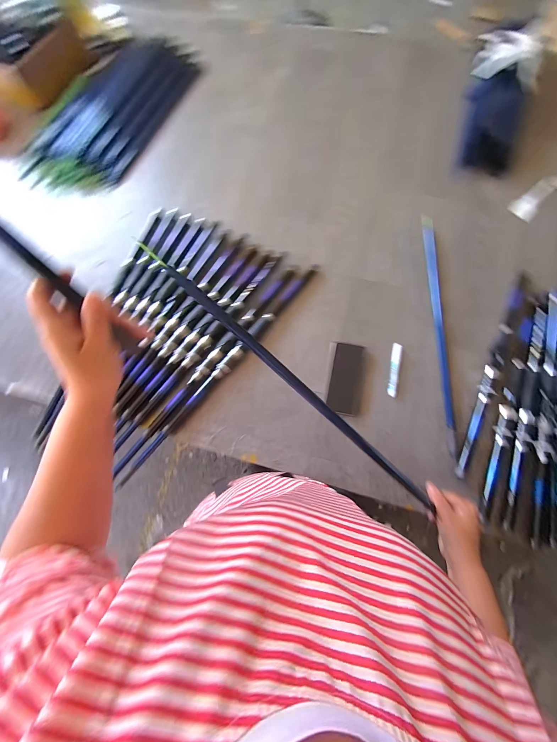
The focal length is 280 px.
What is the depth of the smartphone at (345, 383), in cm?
61.7
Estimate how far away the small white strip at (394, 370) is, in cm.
61.7
